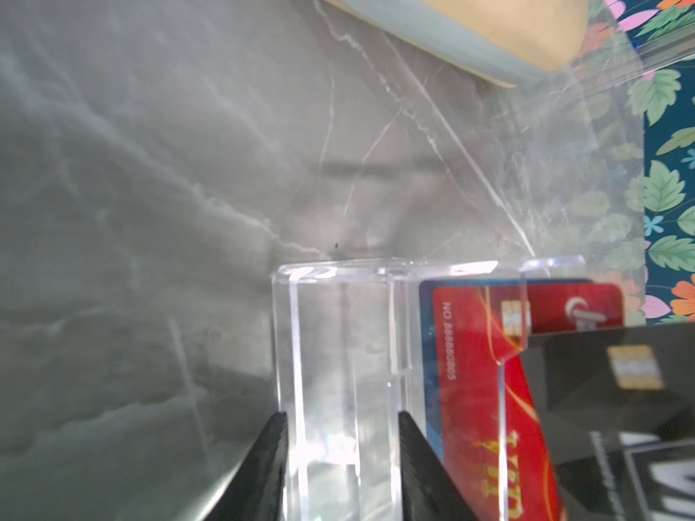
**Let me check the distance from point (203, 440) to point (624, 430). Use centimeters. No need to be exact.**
That's roughly 12 centimeters.

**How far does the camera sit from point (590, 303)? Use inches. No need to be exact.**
3 inches or so.

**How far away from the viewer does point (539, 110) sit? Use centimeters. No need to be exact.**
The camera is 24 centimeters from point (539, 110).

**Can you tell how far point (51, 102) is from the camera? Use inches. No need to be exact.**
3 inches from the camera.

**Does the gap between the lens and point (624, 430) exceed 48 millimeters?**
yes

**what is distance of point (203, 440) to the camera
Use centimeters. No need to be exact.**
Roughly 9 centimeters from the viewpoint.

